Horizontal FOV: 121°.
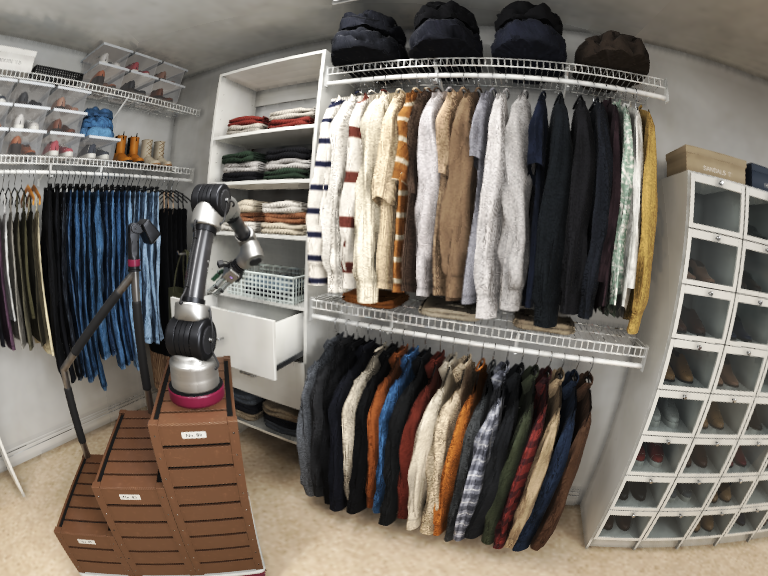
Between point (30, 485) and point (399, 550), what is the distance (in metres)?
2.042

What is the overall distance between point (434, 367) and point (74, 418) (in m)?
1.525

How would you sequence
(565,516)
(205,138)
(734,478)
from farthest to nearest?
1. (205,138)
2. (565,516)
3. (734,478)

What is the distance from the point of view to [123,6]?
102.5 centimetres

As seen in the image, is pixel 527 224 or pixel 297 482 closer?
pixel 527 224

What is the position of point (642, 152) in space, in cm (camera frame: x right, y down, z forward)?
(80.2, -42.0, 87.2)

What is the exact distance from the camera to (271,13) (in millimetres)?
1366

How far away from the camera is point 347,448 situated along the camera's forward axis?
4.540 ft

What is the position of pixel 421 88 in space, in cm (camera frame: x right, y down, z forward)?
(18.2, -96.6, 157.2)

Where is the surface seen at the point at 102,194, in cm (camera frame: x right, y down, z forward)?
(-149.2, -49.6, 147.6)

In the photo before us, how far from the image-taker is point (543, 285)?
41.27 inches

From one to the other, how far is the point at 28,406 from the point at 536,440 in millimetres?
2654

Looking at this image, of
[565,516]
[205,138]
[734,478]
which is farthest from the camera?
[205,138]

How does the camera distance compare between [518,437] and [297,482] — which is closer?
[518,437]

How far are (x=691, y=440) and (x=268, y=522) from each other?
76.43 inches

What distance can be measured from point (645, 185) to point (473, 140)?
1.860ft

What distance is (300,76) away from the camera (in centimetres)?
166.3

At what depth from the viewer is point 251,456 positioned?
1933mm

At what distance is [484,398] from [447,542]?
81.9 centimetres

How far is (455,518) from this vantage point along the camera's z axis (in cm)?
128.1

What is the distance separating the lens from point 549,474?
1.116 meters

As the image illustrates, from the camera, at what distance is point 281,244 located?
6.456 feet
